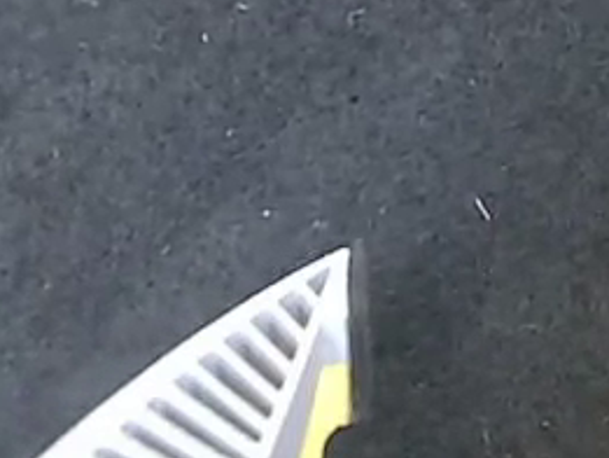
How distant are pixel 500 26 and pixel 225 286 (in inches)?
2.21

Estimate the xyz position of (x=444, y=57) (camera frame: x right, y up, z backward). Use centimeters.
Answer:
(2.1, 2.5, -15.5)

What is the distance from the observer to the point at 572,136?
159 mm

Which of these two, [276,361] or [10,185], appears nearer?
[276,361]

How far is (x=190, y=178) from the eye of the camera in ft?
0.489

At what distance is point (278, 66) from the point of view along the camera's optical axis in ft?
0.497

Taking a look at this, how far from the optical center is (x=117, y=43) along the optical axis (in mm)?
148

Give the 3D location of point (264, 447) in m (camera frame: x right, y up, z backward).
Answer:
(-0.004, -0.020, -0.102)

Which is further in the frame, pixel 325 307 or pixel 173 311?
pixel 173 311

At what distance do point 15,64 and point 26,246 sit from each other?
2.4cm

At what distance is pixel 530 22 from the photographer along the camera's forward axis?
0.158 m

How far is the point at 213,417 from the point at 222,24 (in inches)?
2.55

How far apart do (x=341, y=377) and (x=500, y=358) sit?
0.043 meters

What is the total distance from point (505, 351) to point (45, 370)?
0.210 ft

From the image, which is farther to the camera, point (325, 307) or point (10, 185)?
point (10, 185)

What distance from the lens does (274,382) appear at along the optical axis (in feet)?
0.370

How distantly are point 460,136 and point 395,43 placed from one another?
0.017 m

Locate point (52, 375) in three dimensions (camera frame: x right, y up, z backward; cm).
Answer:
(-3.3, -1.9, -14.6)

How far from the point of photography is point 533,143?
0.158 metres

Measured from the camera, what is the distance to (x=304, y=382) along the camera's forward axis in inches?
4.41

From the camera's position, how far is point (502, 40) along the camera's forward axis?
15.7 cm
